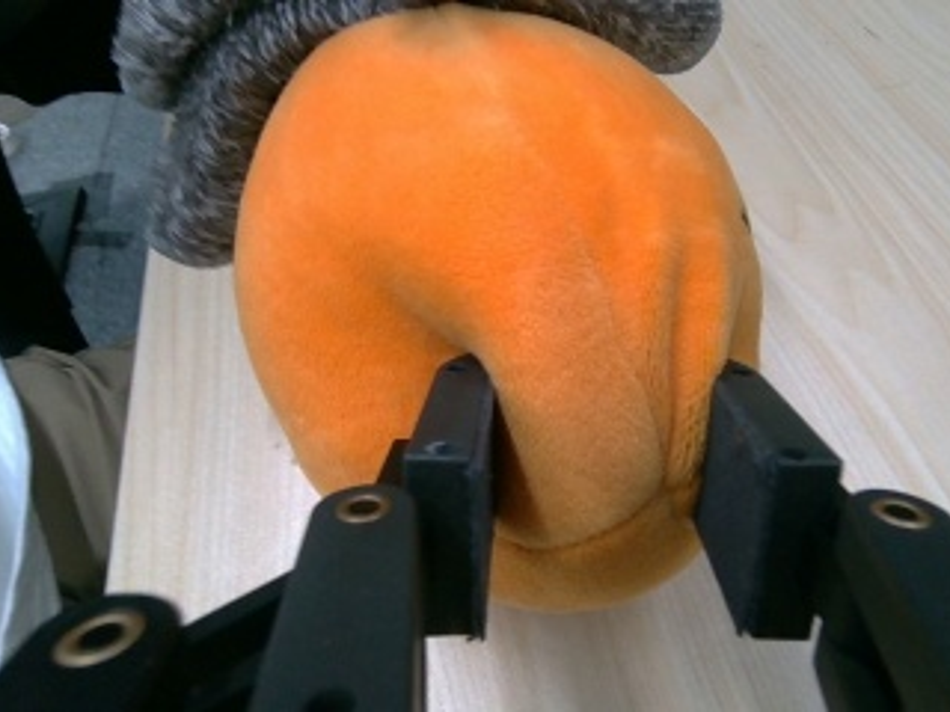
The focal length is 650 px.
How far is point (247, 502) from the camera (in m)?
0.19
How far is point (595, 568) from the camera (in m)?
0.09
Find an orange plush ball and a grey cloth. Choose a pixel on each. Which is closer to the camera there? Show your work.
Orange plush ball: at (491, 209), depth ≈ 8.6 cm
Grey cloth: at (206, 51), depth ≈ 13.3 cm
Comparison: 8.6 < 13.3
Answer: orange plush ball
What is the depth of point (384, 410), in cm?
9.8
